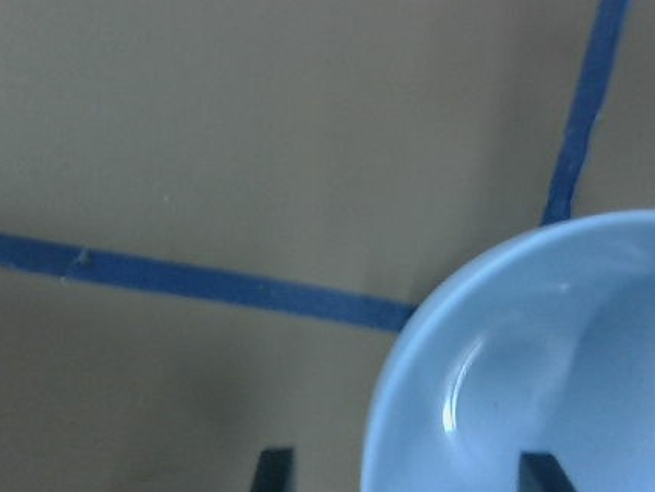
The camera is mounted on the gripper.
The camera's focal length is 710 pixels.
Q1. Please determine how far apart point (x=369, y=239) and point (x=14, y=378) are. (in meters)
A1. 0.111

Q2. Please report the distance between the lens and point (x=271, y=266). (in meters)
A2. 0.210

Q3. Estimate the distance from the camera to point (x=534, y=132). (in meters)
A3. 0.213

Q4. Check whether the distance from the camera to point (x=143, y=308) is below 0.49 metres.
A4. Yes.

Q5. Point (x=469, y=418) from point (x=423, y=117), distance? (in meters)
A5. 0.091

Q6. Is point (x=469, y=418) less than 0.5 metres from the camera?
A6. Yes.

Q7. Could you work out the distance between point (x=143, y=308) and point (x=534, y=132)? (in meters)
A7. 0.126

